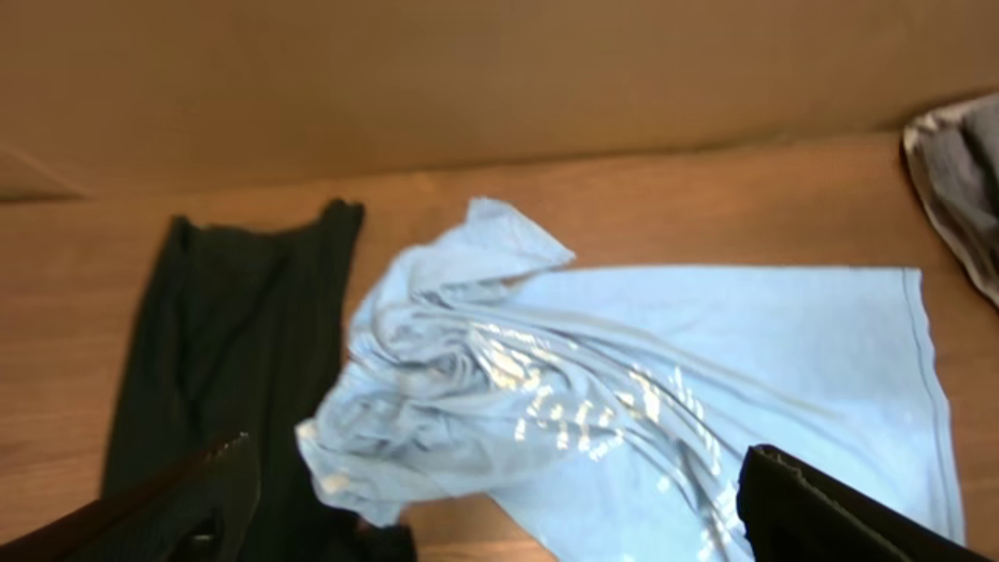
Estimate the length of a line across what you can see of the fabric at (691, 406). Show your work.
True size ≈ 57.6 cm
Endpoints: (350, 350), (949, 449)
Size in the image = √((949 - 350)² + (449 - 350)²) = 607 px
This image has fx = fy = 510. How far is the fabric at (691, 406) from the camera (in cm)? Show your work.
Depth = focal length · true size / size in the image = 510 · 57.6 / 607 = 48.4 cm
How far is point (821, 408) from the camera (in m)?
0.487
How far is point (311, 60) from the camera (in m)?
0.397
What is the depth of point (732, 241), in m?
0.546
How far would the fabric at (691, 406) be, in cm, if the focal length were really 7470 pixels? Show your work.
Depth = focal length · true size / size in the image = 7470 · 57.6 / 607 = 708.9 cm
